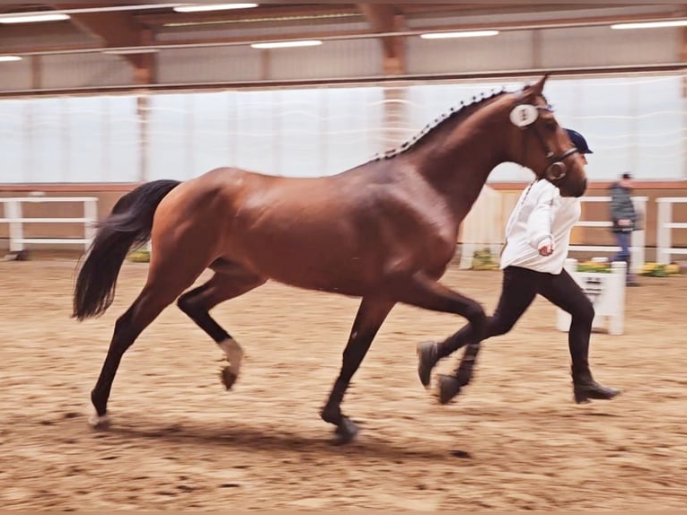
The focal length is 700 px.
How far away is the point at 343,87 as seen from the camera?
10.8 metres

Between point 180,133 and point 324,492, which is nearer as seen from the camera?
point 324,492

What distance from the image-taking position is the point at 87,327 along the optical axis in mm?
6213

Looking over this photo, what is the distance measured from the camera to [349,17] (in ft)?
16.9

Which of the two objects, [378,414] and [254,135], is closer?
[378,414]

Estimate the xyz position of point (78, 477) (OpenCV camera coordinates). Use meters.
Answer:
(-1.03, 0.86, 2.72)

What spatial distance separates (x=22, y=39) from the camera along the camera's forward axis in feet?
26.6

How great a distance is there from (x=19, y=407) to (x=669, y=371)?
4.01 metres

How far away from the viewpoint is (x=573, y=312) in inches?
146

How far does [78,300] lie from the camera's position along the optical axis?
352 centimetres

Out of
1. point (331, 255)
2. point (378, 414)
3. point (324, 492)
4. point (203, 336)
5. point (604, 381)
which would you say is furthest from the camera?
point (203, 336)

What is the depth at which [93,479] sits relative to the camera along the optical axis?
2695mm

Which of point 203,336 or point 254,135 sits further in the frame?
point 254,135

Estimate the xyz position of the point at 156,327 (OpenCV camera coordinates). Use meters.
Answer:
(-1.68, 0.63, 6.28)

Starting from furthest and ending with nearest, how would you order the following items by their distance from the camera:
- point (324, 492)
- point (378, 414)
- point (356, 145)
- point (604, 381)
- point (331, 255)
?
point (356, 145)
point (604, 381)
point (378, 414)
point (331, 255)
point (324, 492)

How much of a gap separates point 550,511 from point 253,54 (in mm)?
8176

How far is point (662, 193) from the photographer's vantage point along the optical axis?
11.1m

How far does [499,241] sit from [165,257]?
25.6ft

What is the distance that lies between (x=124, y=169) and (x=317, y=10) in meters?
6.55

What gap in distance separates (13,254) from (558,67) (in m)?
9.45

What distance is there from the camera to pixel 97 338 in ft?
18.8

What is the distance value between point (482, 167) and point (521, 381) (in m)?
1.80

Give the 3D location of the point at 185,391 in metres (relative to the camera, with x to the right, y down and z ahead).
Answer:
(-0.93, 0.79, 4.11)
